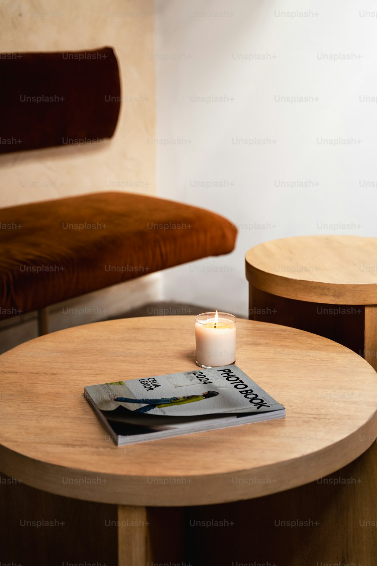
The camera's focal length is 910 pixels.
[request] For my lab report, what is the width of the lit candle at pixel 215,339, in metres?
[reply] ~0.064 metres
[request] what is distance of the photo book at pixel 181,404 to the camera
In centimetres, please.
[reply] ~129.1 centimetres
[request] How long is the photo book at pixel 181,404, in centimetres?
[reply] ~25.5 centimetres
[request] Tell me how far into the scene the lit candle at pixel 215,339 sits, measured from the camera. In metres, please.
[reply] ~1.453 metres
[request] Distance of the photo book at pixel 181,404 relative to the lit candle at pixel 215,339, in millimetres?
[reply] ~190 millimetres
